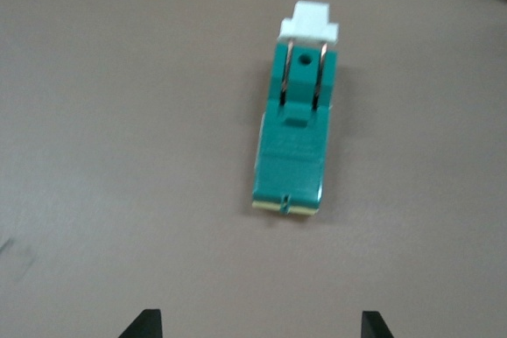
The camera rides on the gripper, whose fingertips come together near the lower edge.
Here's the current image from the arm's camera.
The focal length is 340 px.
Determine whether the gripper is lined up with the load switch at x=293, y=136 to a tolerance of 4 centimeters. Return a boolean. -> False
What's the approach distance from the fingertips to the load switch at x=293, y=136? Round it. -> 0.07 meters.
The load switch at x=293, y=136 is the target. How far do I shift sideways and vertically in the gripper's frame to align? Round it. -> 0.02 meters to the right, 0.10 meters up.
